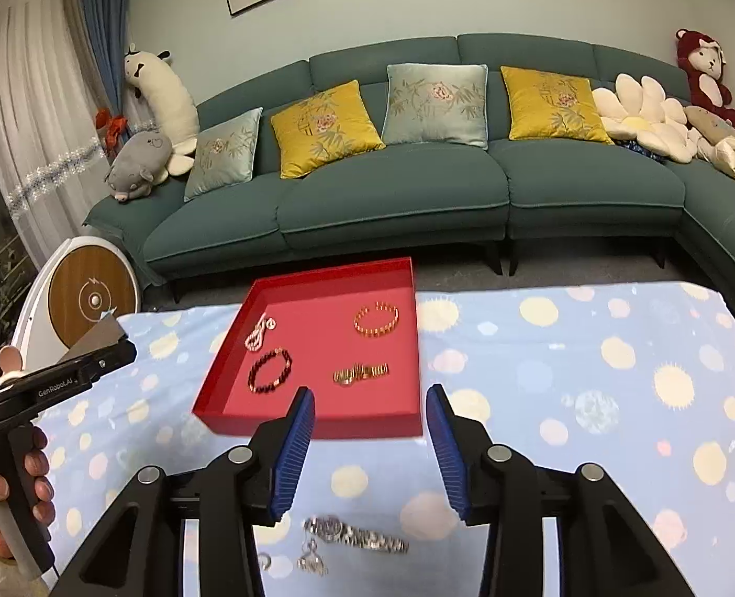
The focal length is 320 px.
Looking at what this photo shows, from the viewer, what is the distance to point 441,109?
1.04 m

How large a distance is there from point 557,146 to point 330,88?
103.7 cm

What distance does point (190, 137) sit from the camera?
146.1 centimetres

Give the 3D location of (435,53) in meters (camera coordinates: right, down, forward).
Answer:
(0.306, -1.114, 1.127)

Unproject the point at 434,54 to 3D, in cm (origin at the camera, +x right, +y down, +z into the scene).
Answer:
(29.9, -110.8, 113.0)

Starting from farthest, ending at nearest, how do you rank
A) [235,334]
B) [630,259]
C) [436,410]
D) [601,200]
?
[630,259]
[601,200]
[235,334]
[436,410]

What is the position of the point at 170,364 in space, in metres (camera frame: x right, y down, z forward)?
(-0.315, 0.104, 0.439)

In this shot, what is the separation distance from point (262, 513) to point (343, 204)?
3.023 feet

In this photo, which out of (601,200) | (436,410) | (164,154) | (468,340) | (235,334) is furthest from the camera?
(164,154)

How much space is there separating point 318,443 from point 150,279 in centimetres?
136.6

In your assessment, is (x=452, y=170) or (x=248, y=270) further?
(x=248, y=270)

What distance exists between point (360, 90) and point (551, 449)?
1480mm

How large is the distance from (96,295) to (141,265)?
28.1 cm

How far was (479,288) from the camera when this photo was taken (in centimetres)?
102.8

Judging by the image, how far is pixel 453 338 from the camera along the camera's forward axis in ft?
1.21

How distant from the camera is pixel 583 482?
0.06 meters

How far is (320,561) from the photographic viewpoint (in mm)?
200

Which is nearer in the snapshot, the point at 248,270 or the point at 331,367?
the point at 331,367

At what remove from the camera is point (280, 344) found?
0.43m

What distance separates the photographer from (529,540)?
4.5 centimetres

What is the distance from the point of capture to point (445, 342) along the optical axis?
36.8cm

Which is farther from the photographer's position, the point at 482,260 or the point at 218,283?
the point at 218,283

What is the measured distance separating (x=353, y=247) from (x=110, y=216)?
1126mm
